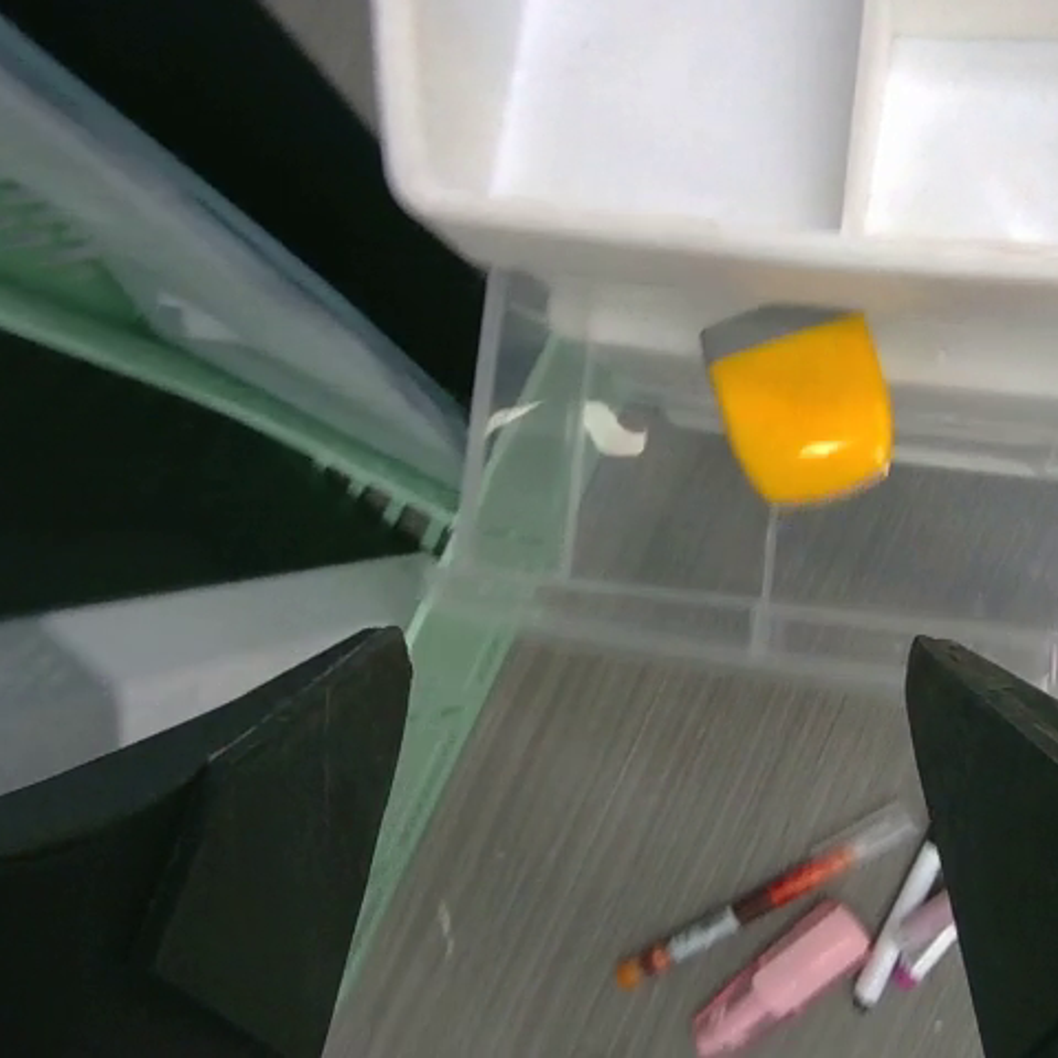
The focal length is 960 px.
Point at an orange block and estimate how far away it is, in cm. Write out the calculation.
Position in the image: (803, 404)
Edge pixels: (724, 426), (885, 380)
Apparent size = √((885 − 724)² + (426 − 380)²) = 167 px
Actual size ≈ 4.3 cm
Depth = focal length × actual size ÷ apparent size = 960 × 4.3 ÷ 167 = 24.7 cm
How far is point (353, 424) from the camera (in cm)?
42.0
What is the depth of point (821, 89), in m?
0.202
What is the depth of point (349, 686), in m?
0.121
